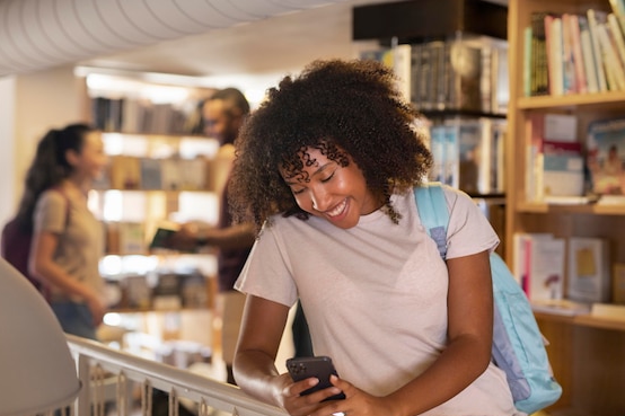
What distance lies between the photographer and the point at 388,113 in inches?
61.3

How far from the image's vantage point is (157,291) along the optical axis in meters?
5.77

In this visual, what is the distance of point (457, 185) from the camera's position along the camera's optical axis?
3316mm

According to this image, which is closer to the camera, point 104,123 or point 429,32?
point 429,32

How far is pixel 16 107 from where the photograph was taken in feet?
16.8

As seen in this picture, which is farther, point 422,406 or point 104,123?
point 104,123

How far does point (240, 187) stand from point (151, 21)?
0.92 m

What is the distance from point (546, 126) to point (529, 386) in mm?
1809

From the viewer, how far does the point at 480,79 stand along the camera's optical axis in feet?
11.1

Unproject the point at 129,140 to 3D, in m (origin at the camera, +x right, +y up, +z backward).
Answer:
(-1.30, 0.48, -6.08)

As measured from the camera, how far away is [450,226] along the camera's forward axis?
1.48 metres

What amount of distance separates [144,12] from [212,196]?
392 cm

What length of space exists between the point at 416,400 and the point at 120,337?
2.95 metres

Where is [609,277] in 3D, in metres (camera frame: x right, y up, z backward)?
(1.12, -0.26, -3.19)

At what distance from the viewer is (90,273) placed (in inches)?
144

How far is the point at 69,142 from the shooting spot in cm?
366

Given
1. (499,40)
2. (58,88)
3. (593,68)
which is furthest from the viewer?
(58,88)

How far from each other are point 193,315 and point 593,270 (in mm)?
3624

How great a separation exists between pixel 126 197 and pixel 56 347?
195 inches

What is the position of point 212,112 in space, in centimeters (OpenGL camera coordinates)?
(-35, 33, -298)

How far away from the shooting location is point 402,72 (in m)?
3.47

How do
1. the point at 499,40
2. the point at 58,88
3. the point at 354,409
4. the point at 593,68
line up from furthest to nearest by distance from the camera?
the point at 58,88 → the point at 499,40 → the point at 593,68 → the point at 354,409

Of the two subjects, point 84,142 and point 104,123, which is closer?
point 84,142
